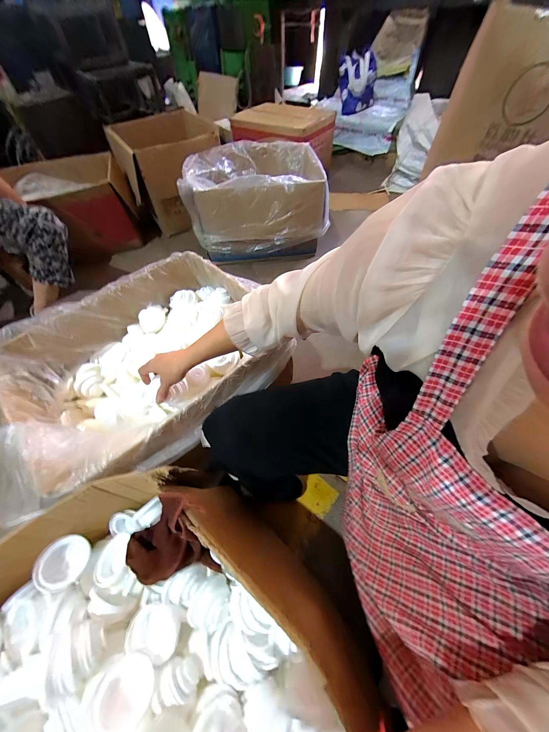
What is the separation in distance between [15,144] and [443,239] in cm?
236.8

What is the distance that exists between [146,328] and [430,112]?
224.6cm

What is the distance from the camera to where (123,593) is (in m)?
0.417

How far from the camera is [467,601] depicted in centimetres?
30.6

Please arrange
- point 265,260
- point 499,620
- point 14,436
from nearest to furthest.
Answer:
point 499,620 → point 14,436 → point 265,260

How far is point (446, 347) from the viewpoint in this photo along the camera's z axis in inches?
7.81

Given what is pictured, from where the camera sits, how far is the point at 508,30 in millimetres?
554

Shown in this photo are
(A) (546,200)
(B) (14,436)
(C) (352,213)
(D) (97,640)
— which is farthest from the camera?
(C) (352,213)

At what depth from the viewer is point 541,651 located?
0.840ft

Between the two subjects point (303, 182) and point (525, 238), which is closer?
point (525, 238)

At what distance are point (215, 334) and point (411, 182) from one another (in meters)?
2.013

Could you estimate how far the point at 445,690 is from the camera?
25.4 centimetres

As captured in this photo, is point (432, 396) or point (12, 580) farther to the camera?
point (12, 580)

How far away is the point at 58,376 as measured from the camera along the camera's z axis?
0.651m

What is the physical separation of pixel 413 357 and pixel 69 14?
7.144 feet

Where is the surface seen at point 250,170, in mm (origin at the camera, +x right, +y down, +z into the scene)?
(-126, -1018, 1297)

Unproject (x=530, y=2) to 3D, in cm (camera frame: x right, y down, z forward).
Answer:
(52.4, -74.3, 51.0)

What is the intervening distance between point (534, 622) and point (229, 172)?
165.3 cm

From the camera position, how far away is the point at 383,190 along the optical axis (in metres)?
1.679

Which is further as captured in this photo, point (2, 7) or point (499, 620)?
point (2, 7)

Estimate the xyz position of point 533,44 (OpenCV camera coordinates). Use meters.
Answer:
(0.576, -0.714, 0.554)

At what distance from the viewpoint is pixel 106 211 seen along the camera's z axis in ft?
3.915

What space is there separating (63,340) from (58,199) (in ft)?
2.839
